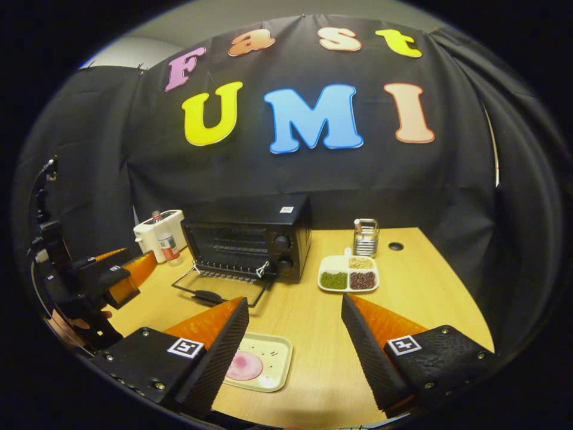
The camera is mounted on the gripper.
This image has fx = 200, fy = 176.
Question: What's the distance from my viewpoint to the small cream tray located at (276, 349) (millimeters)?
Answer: 264 mm.

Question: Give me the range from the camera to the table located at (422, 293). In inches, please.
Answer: 12.9 in.

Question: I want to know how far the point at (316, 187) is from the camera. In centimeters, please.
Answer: 66.6 cm.

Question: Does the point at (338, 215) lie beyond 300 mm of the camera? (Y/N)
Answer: Y.

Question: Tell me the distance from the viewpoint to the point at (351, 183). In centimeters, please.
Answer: 62.7 cm.

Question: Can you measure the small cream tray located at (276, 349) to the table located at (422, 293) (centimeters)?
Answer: 35.1 cm.

